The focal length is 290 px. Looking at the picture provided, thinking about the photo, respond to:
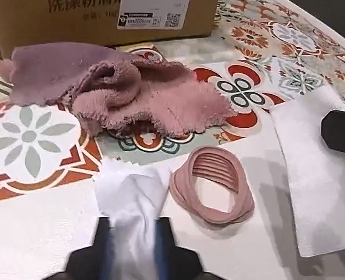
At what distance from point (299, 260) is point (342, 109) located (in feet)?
0.290

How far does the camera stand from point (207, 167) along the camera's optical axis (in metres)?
0.178

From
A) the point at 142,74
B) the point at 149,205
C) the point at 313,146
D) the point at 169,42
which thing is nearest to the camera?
the point at 313,146

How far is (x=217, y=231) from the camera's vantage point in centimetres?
15.5

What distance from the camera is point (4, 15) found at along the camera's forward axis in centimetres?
19.3

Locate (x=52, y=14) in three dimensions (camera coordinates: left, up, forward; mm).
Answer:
(100, 111, 216)

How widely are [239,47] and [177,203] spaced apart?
0.724ft

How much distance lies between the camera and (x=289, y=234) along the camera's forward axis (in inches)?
6.28

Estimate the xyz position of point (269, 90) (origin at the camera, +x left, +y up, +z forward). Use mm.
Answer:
(-93, 47, 262)

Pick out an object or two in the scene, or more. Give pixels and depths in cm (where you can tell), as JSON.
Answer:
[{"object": "pink hair band", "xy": [214, 193]}, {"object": "towel", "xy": [324, 172], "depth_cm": 12.7}, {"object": "pink fleece cloth", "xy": [118, 92], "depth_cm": 19.7}, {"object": "thin white cloth", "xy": [134, 205], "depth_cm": 15.1}]

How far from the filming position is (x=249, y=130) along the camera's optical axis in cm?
21.7

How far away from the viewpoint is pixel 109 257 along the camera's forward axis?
0.319 ft

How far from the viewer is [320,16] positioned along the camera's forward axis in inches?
20.08

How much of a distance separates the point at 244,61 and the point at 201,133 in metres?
0.130

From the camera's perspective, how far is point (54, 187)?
0.159m

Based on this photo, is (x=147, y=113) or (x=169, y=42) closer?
(x=147, y=113)

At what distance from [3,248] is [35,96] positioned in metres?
0.120

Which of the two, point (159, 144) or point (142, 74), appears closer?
point (159, 144)
